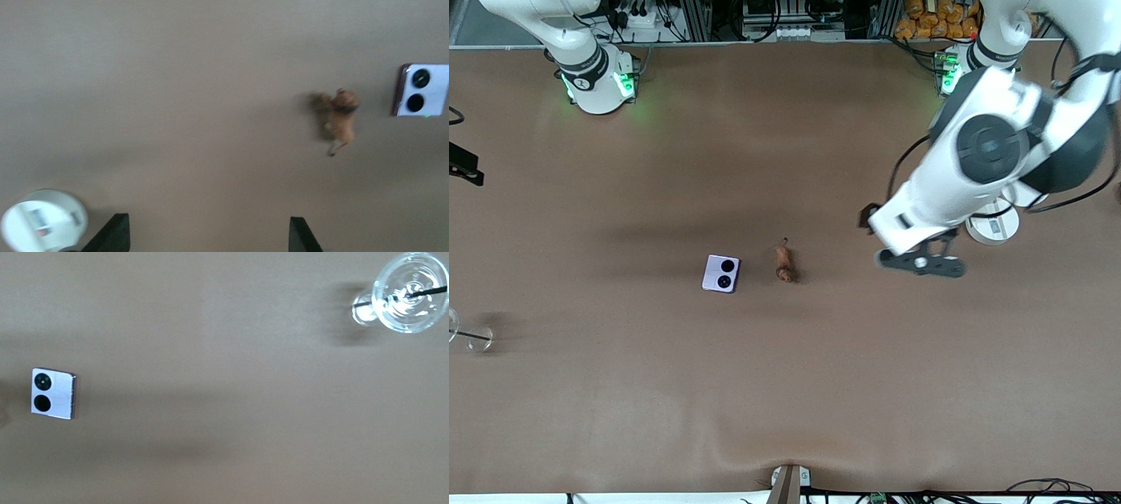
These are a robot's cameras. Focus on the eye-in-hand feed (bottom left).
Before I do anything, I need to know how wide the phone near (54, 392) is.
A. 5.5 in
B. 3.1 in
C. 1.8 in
B. 3.1 in
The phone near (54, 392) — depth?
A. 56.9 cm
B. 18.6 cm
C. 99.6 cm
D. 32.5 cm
A. 56.9 cm
